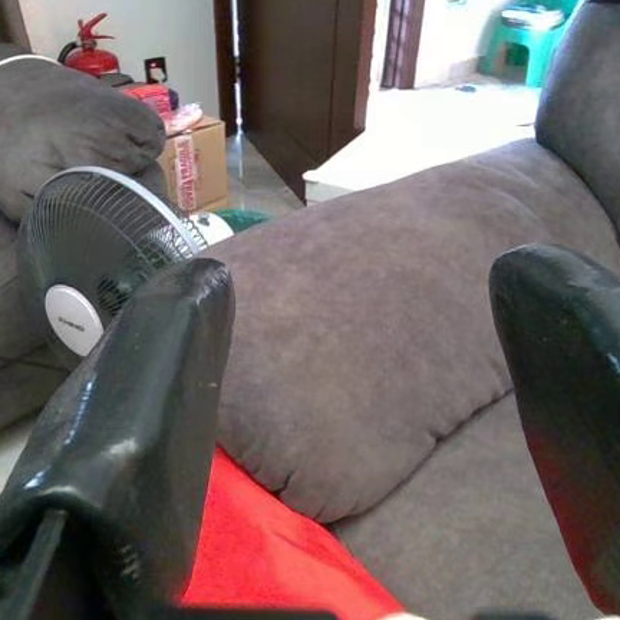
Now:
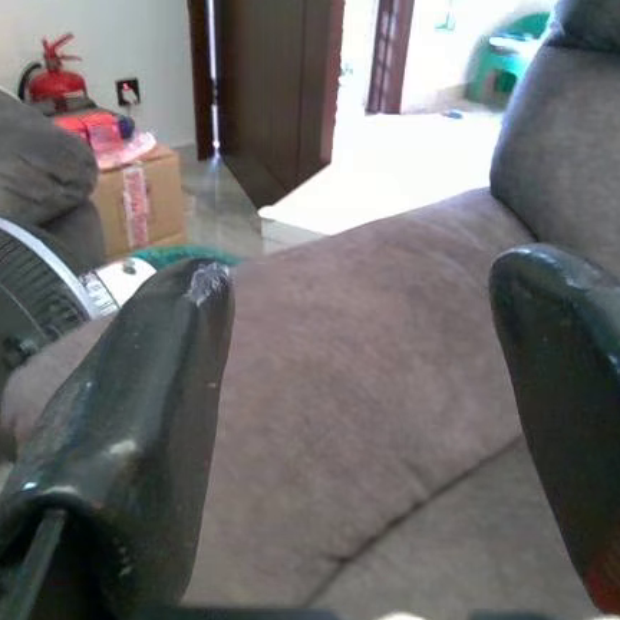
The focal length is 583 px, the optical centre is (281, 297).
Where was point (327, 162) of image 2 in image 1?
[362, 130]
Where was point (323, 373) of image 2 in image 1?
[420, 282]
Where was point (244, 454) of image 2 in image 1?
[365, 343]
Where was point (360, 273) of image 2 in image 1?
[437, 204]
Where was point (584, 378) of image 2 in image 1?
on the gripper
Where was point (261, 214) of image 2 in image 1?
[306, 177]
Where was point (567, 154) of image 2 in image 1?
[613, 99]
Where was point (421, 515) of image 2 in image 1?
[502, 406]
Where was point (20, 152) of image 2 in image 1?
[100, 116]
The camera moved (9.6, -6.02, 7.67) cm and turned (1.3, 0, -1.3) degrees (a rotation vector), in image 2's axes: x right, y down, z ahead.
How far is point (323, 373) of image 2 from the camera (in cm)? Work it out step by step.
Match in image 1: (420, 282)
Lens distortion: small
Without the rotation = (420, 282) rotated by (-1.3, 0, 1.3) degrees = (420, 298)
Shift in x = 420 - 323 = 97 px
Pixels from centre = 420 - 281 = 139 px
Depth = (focal length × move right - pixels from centre × move ahead) / shift = (583 × 9.6 - 139 × 7.67) / 97 = (5596.8 - 1066.13) / 97 = 4530.67 / 97 = 46.7 cm
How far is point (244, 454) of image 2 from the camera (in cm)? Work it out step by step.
Match in image 1: (365, 343)
Lens distortion: small
Without the rotation = (365, 343) rotated by (-1.3, 0, 1.3) degrees = (364, 358)
Shift in x = 364 - 244 = 120 px
Pixels from centre = 364 - 281 = 83 px
Depth = (focal length × move right - pixels from centre × move ahead) / shift = (583 × 9.6 - 83 × 7.67) / 120 = (5596.8 - 636.61) / 120 = 4960.19 / 120 = 41.3 cm
